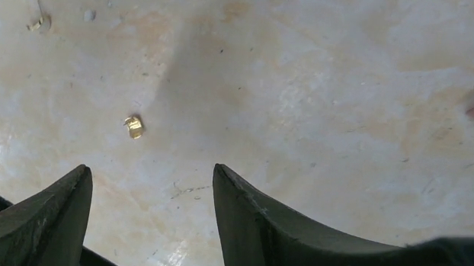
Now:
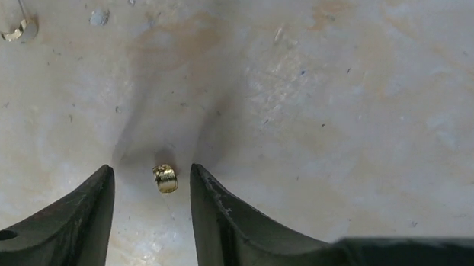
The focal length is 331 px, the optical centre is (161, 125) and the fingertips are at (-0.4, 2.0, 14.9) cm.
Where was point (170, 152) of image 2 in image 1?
[138, 108]
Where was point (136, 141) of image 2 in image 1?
[114, 100]
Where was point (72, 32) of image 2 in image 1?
[72, 25]
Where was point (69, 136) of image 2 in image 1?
[70, 98]
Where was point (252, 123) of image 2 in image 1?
[191, 87]
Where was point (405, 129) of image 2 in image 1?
[296, 90]
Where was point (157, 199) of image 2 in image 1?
[130, 144]
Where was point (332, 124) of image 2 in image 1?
[245, 87]
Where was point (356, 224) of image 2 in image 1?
[272, 165]
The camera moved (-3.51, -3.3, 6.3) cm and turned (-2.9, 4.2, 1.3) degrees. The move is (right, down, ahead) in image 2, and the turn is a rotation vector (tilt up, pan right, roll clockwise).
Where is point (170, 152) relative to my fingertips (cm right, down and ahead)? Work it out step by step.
In image 1: (138, 108)
Lens distortion: small
Without the rotation = (138, 108) rotated by (2.9, -4.2, -1.3) degrees = (113, 92)
Shift in y = 92 - 152 = -60 px
Pixels from centre = 92 - 125 = -33 px
Depth = (focal length * move down - pixels from centre * move ahead) / shift = (331 * (-3.3) - (-33) * 6.3) / (-60) = (-1092.3 - (-207.9)) / (-60) = -884.4 / (-60) = 14.7 cm
Right of the camera = (x - centre x) * depth / focal length = (170 - 161) * 14.7 / 331 = 0.4 cm
Down from the camera = (y - centre y) * depth / focal length = (152 - 125) * 14.7 / 331 = 1.2 cm
Offset = (right, down, depth) - fingertips = (0.4, 1.2, 14.7) - (-0.4, 2.0, 14.9) = (0.8, -0.8, -0.2) cm
Between the fingers? maybe
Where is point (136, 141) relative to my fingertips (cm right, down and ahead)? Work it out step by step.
In image 1: (114, 100)
Lens distortion: small
Without the rotation = (114, 100) rotated by (2.9, -4.2, -1.3) degrees = (88, 84)
Shift in y = 84 - 141 = -57 px
Pixels from centre = 84 - 125 = -41 px
Depth = (focal length * move down - pixels from centre * move ahead) / shift = (331 * (-3.3) - (-41) * 6.3) / (-57) = (-1092.3 - (-258.3)) / (-57) = -834 / (-57) = 14.6 cm
Right of the camera = (x - centre x) * depth / focal length = (136 - 161) * 14.6 / 331 = -1.1 cm
Down from the camera = (y - centre y) * depth / focal length = (141 - 125) * 14.6 / 331 = 0.7 cm
Offset = (right, down, depth) - fingertips = (-1.1, 0.7, 14.6) - (-0.4, 2.0, 14.9) = (-0.7, -1.3, -0.3) cm
Between the fingers? maybe
